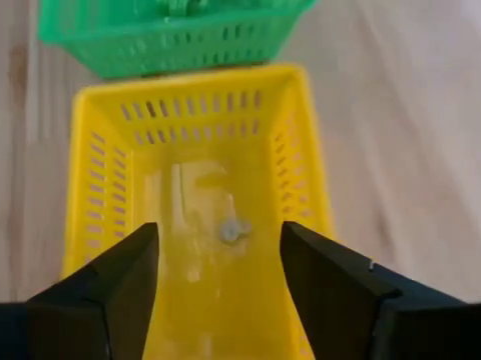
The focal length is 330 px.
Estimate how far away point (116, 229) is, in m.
0.180
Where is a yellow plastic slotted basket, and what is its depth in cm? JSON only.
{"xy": [99, 190], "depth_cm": 16.8}
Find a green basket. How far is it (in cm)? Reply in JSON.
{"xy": [168, 41], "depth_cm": 18.3}
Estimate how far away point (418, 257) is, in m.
0.174
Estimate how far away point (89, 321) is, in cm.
5.3
